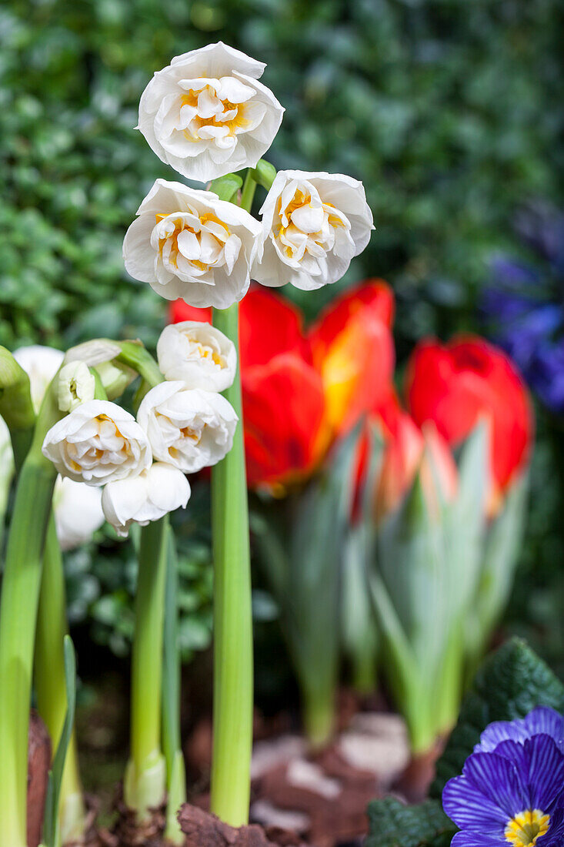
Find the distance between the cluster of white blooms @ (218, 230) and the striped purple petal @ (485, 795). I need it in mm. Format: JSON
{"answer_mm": 156}
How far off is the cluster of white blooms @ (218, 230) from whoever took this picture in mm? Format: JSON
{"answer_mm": 270}
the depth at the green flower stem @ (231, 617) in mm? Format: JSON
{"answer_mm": 316}
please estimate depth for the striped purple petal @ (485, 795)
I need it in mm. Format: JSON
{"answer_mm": 299}
